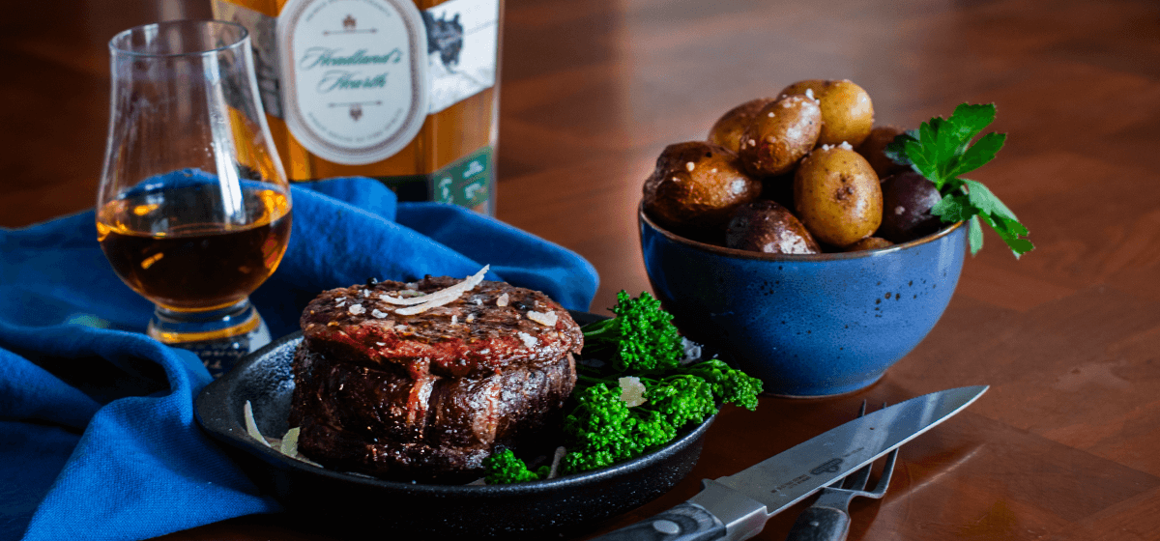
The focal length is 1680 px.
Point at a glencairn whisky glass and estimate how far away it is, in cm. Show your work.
Location: (193, 185)
Endpoints: (176, 21), (215, 376)
Size in the image = √((215 − 176)² + (376 − 21)²) = 357 px
Physical size ≈ 12.9 cm
Depth = focal length × physical size / size in the image = 1680 × 12.9 / 357 = 60.7 cm
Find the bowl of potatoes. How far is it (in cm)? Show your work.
Location: (798, 242)
Endpoints: (671, 145), (923, 335)
Size in the image = √((923 − 671)² + (335 − 145)²) = 316 px
Physical size ≈ 11.0 cm
Depth = focal length × physical size / size in the image = 1680 × 11.0 / 316 = 58.5 cm
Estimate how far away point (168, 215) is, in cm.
61.1
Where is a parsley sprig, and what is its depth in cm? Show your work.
Location: (956, 160)
Endpoints: (930, 120), (1016, 257)
Size in the image = √((1016 − 930)² + (257 − 120)²) = 162 px
Physical size ≈ 5.7 cm
Depth = focal length × physical size / size in the image = 1680 × 5.7 / 162 = 59.1 cm
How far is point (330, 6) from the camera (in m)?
0.680
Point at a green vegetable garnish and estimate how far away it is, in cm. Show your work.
Location: (637, 367)
Endpoints: (488, 481), (718, 360)
Size in the image = √((718 − 488)² + (481 − 360)²) = 260 px
Physical size ≈ 8.3 cm
Depth = focal length × physical size / size in the image = 1680 × 8.3 / 260 = 53.6 cm
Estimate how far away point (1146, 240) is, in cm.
74.3
